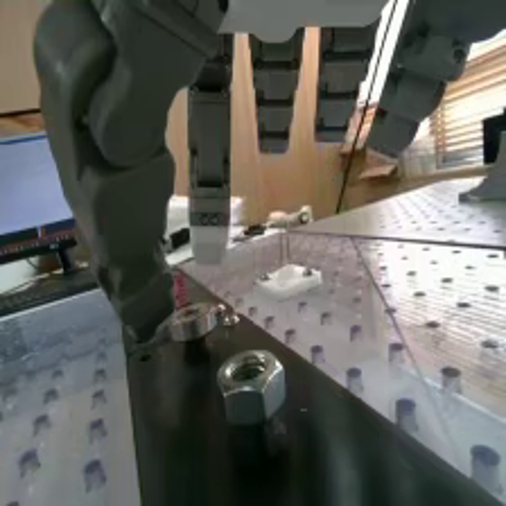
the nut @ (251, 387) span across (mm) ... 18
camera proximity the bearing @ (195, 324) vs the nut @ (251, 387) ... nut
